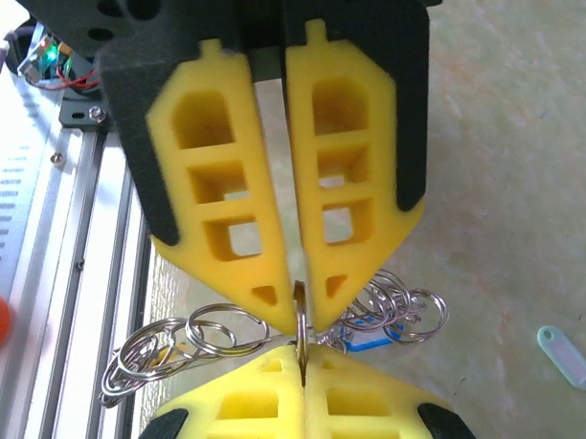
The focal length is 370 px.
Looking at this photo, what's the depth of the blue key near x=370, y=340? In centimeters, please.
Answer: 27.0
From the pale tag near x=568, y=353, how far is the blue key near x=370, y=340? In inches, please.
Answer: 5.9
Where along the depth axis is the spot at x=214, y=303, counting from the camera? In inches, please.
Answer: 10.9
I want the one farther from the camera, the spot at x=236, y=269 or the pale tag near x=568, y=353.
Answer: pale tag near x=568, y=353
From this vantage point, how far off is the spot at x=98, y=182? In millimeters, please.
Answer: 311
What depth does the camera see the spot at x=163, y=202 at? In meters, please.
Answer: 0.073
